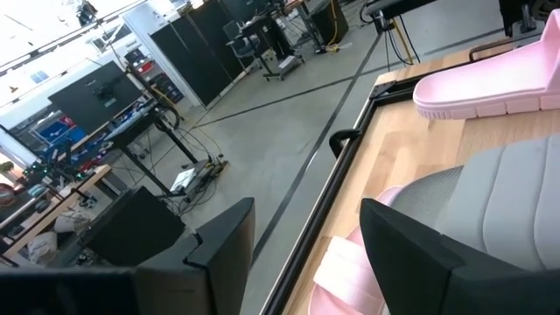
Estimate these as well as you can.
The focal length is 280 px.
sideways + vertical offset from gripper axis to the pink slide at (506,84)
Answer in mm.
right by 230 millimeters, up by 29 millimeters
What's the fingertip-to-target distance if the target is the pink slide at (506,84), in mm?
318 millimeters
